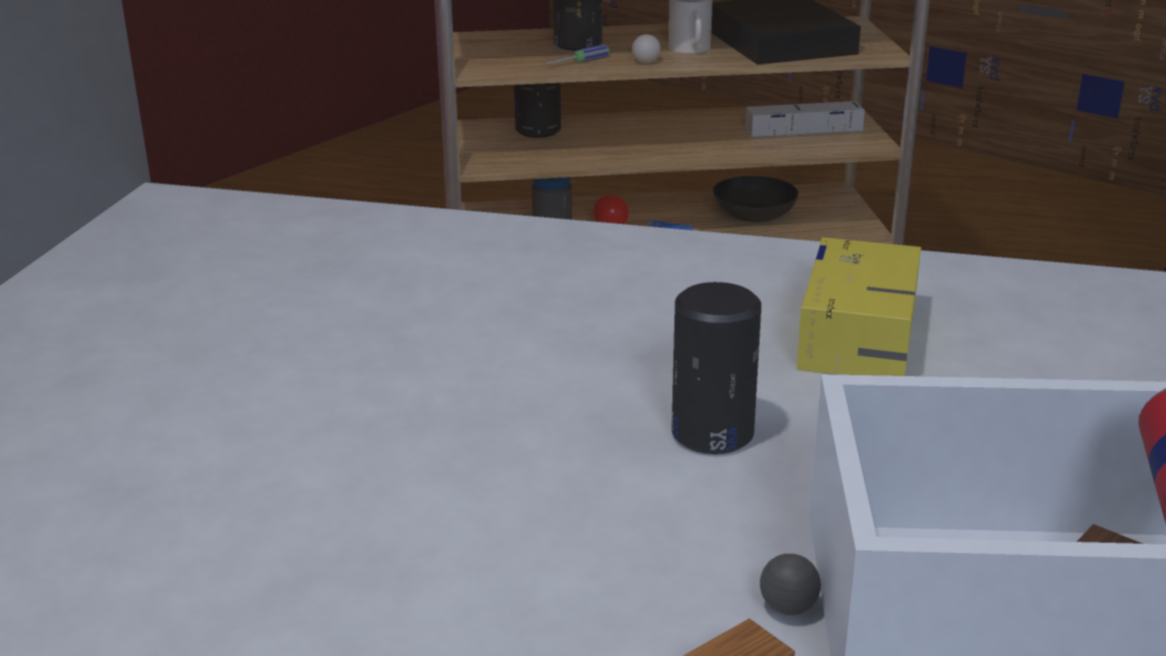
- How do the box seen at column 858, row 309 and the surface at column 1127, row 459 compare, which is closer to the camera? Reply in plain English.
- It looks like the surface at column 1127, row 459 is nearer.
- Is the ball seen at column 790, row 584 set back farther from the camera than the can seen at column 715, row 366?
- No.
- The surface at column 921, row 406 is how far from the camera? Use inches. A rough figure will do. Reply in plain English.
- Its depth is about 37 inches.
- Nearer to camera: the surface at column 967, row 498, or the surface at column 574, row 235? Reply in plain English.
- The surface at column 967, row 498 sits closer.
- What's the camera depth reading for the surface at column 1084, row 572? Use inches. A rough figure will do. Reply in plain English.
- The surface at column 1084, row 572 sits about 30 inches away.
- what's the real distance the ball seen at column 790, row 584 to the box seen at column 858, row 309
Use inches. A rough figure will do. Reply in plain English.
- About 14 inches, straight-line.
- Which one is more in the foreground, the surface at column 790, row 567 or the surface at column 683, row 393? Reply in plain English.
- That would be the surface at column 790, row 567.
